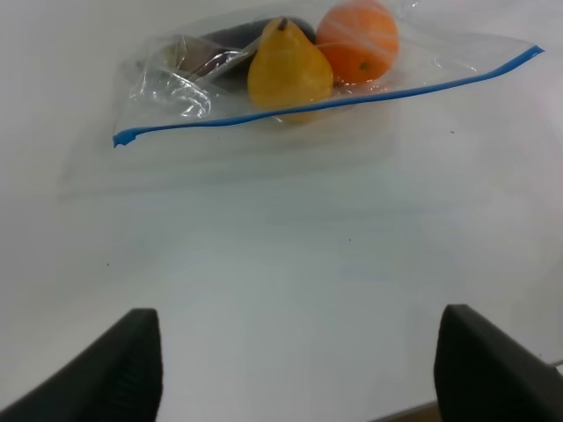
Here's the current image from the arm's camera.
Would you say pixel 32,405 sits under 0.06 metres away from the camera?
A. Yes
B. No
B
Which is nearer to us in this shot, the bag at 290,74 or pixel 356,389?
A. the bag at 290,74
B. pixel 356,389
B
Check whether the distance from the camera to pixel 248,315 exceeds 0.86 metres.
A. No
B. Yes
A
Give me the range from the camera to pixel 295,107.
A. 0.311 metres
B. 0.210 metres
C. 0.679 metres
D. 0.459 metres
D
